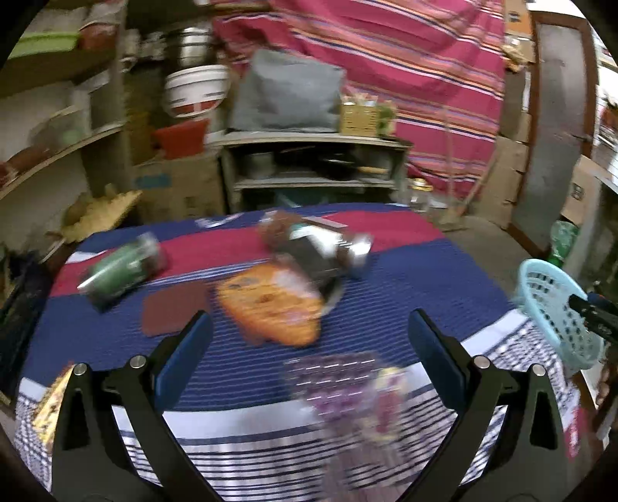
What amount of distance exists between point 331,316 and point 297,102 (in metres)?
0.855

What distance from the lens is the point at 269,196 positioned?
1065 mm

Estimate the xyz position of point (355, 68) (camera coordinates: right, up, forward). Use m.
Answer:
(0.241, 0.916, 0.963)

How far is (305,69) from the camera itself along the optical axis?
0.750 metres

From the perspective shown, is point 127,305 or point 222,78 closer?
point 127,305

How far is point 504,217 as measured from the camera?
1384 mm

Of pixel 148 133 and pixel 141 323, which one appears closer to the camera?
pixel 141 323

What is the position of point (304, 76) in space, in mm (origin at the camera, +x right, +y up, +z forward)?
(-16, 659, 761)

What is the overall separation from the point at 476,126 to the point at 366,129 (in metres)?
1.024

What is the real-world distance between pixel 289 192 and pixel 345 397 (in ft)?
3.204

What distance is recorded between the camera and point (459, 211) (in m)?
1.453

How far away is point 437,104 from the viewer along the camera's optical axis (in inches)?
44.42

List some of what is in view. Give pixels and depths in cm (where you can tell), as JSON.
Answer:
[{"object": "basket", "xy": [556, 308]}, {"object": "white bucket", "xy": [197, 89], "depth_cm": 77.0}, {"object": "yellow packet", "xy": [50, 401]}, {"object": "orange snack wrapper", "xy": [270, 306], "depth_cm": 20.5}, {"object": "clear purple-printed wrapper", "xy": [340, 390]}, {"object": "striped tablecloth", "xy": [238, 371], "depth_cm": 19.2}]

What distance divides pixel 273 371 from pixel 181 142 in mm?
849

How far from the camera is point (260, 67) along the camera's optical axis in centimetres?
74.8

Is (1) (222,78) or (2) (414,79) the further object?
(2) (414,79)

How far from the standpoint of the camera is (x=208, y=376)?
18.4 centimetres

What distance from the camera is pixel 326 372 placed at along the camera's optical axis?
0.607 ft
